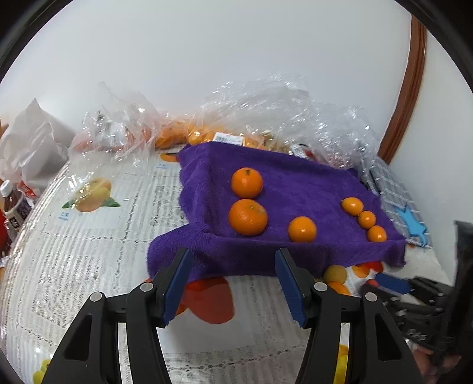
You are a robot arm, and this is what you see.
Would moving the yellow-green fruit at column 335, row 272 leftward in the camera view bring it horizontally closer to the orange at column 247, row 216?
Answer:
yes
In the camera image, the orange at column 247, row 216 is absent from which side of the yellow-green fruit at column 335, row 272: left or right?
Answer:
right
